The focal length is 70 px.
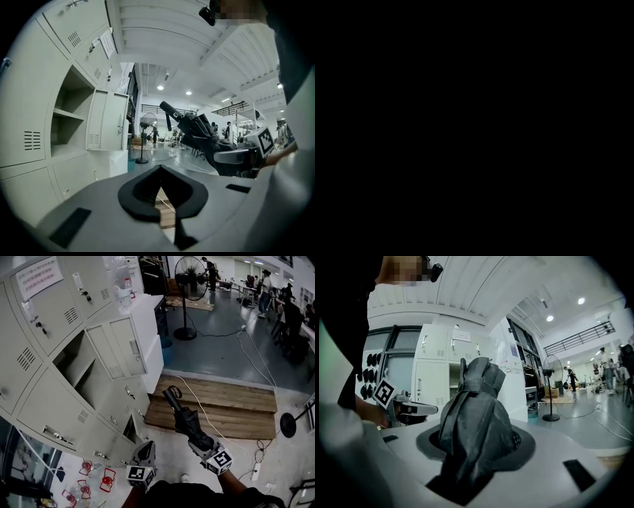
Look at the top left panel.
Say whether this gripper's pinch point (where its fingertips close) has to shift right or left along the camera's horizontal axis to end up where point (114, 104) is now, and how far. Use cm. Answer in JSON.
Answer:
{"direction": "left", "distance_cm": 31.7}

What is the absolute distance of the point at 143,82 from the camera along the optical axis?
5452 millimetres

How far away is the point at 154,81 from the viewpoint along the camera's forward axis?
520.6 cm

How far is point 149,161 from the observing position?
1935mm

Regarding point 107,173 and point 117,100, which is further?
point 107,173

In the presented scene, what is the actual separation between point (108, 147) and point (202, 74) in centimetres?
246.7

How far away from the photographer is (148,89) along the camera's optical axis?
6268mm

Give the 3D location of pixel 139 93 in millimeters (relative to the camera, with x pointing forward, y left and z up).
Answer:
(6148, 1607, 2951)

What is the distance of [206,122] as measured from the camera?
18.4cm

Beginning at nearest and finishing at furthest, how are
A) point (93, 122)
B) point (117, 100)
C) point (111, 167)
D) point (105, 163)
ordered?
1. point (93, 122)
2. point (117, 100)
3. point (105, 163)
4. point (111, 167)

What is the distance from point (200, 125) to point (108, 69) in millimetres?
790

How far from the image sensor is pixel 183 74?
13.313ft

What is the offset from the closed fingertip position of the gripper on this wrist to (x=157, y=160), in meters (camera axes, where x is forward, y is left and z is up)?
(1.995, 0.036, -0.955)

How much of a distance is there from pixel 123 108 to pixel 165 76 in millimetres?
5461

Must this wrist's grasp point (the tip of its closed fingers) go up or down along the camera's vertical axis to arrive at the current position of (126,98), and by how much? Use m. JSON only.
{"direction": "up", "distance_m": 0.268}

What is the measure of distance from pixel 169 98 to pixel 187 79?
7.948ft

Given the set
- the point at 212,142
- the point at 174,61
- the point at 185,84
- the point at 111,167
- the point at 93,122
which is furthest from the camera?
the point at 185,84

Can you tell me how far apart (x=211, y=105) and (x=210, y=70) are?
566.8 cm

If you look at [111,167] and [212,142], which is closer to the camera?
[212,142]

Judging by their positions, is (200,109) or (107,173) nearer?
(107,173)

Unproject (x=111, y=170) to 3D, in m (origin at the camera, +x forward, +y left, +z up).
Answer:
(0.646, 0.497, -0.470)

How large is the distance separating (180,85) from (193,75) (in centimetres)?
126.8

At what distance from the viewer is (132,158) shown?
51.32 inches

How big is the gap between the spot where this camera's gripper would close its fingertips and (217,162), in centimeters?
15.5

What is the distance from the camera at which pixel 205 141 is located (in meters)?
0.17

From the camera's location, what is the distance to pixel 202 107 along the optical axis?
600.1cm

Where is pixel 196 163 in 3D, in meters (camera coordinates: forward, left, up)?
(1.961, -1.157, -1.106)
